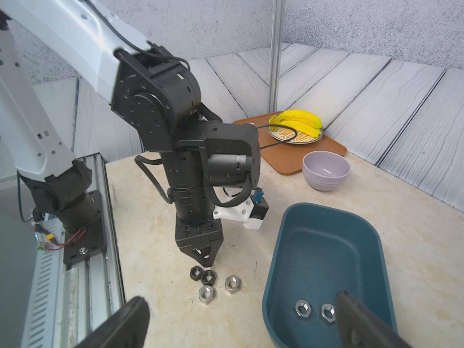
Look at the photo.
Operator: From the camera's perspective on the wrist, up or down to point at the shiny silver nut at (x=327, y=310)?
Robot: down
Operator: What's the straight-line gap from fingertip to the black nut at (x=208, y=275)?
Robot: approximately 27.6 cm
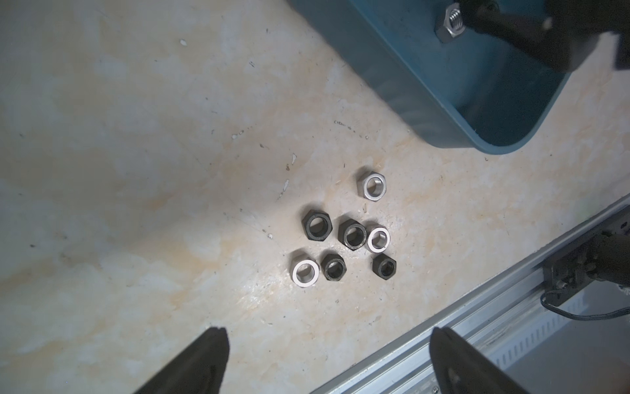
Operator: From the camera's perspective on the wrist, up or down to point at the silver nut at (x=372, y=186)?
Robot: up
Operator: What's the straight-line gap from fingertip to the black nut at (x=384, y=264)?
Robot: approximately 13.9 cm
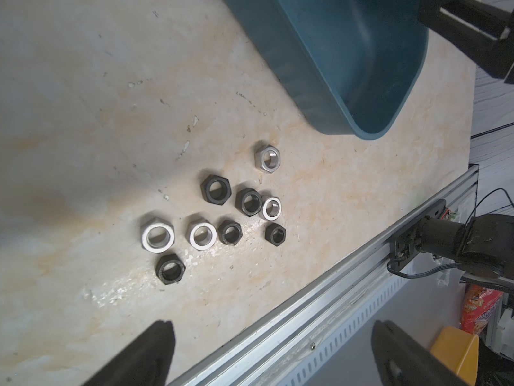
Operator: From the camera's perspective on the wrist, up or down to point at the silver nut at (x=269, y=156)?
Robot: up
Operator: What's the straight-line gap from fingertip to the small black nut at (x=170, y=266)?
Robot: approximately 12.6 cm
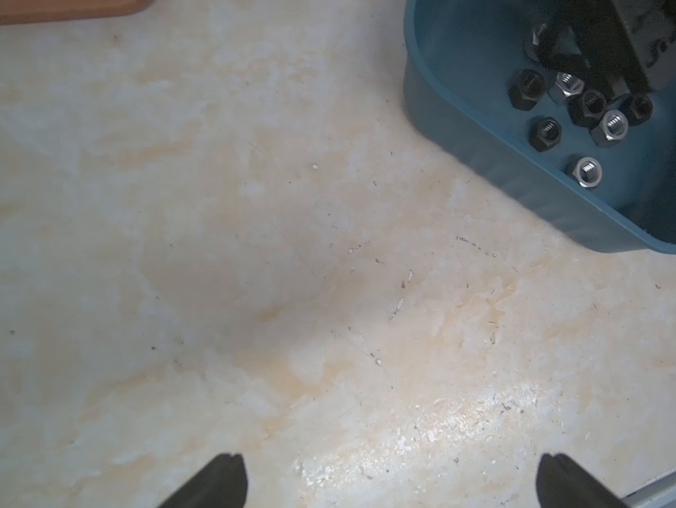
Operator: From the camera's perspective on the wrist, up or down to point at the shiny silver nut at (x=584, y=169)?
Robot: up
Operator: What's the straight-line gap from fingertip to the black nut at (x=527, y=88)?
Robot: approximately 28.2 cm
